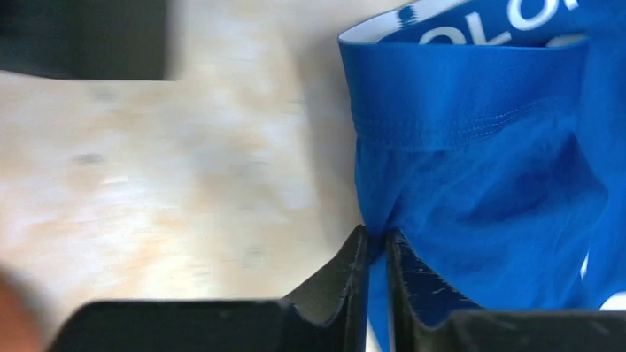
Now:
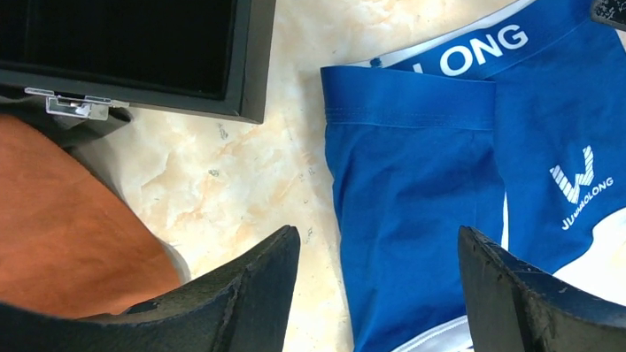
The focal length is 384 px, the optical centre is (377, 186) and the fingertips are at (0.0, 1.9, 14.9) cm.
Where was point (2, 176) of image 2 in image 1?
out of view
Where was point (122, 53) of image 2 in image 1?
out of view
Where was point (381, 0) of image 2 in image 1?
out of view
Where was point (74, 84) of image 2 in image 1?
out of view
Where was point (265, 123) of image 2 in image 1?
[182, 80]
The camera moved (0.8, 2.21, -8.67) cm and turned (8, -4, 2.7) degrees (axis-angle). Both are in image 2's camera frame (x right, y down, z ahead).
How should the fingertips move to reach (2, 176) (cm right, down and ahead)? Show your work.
In image 1: out of view, so can't triangulate
Depth by eye ≈ 16.5 cm
Right of the camera ≈ -16.3 cm
Down from the camera ≈ -0.4 cm
Offset = (right, down, depth) - fingertips = (-16.3, -0.4, 16.5) - (0.0, 1.9, 14.9) = (-16.3, -2.3, 1.6) cm
Between the fingers? no
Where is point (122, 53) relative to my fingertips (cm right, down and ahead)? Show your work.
In image 1: out of view, so can't triangulate
Depth by eye ≈ 19.2 cm
Right of the camera ≈ -12.9 cm
Down from the camera ≈ -6.8 cm
Offset = (right, down, depth) - fingertips = (-12.9, -6.8, 19.2) - (0.0, 1.9, 14.9) = (-12.9, -8.7, 4.3) cm
Between the fingers? no
